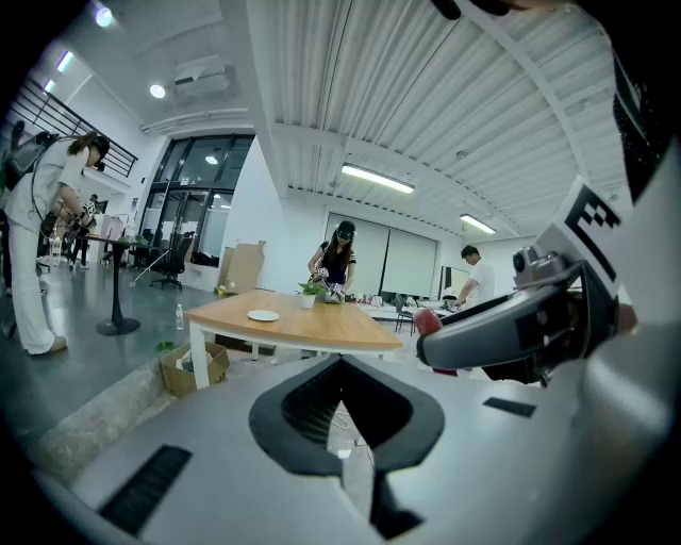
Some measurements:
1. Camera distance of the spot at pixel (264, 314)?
0.77 meters
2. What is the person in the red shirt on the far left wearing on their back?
The person on the far left is wearing a white or light-coloured top, not a red shirt, and has a dark backpack on their back.
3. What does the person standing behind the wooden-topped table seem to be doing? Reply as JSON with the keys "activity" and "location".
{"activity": "handling items with their hands", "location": "at the table"}
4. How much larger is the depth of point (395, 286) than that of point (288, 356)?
2.54 meters
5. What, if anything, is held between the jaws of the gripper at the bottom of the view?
nothing
